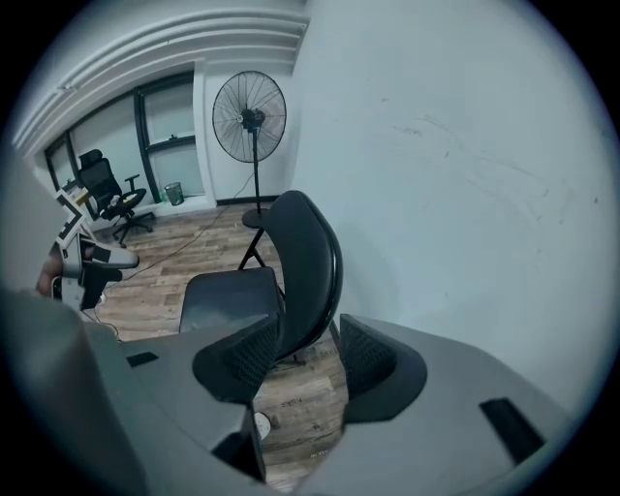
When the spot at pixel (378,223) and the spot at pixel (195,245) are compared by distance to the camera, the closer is the spot at pixel (378,223).
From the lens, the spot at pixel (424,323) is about 0.287m away.
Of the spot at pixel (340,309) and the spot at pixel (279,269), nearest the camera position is the spot at pixel (340,309).
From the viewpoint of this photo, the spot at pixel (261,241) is 1.333m away.
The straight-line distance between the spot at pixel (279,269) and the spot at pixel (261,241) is 0.378m.
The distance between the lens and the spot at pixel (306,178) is 0.929m.
